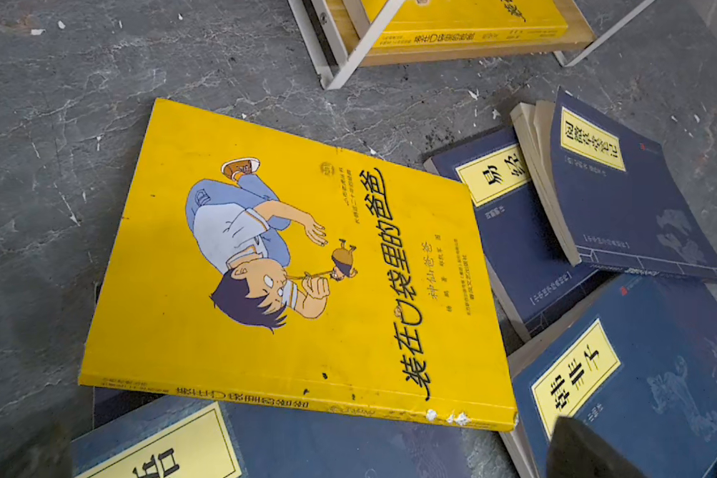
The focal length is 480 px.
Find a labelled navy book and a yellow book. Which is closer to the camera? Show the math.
Labelled navy book: pixel (615, 206), depth: about 37.6 cm
Yellow book: pixel (296, 284), depth: about 24.5 cm
Compare the depths: 24.5 < 37.6
Closer: yellow book
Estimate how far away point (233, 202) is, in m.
0.258
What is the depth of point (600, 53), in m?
0.524
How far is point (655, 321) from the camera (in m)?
0.345
